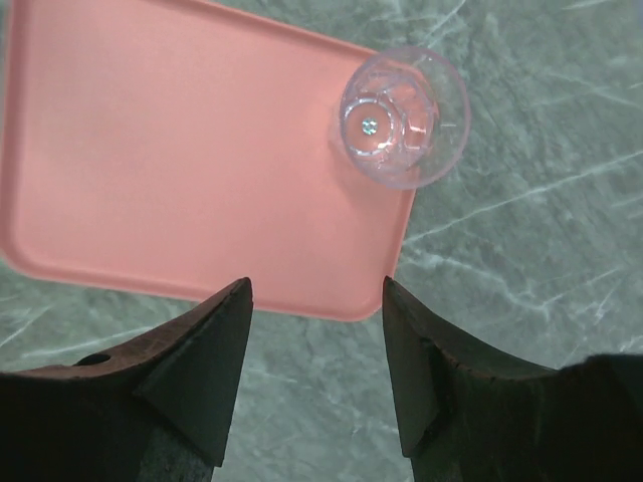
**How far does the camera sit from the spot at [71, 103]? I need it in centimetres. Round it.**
Maybe 28 cm.

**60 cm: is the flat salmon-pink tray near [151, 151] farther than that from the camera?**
No

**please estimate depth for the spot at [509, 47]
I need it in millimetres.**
Estimated at 334 mm.

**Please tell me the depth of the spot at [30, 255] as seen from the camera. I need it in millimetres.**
Maybe 296 mm.

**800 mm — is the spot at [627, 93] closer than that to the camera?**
Yes

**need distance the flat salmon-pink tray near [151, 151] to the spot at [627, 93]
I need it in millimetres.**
My estimate is 424 mm.

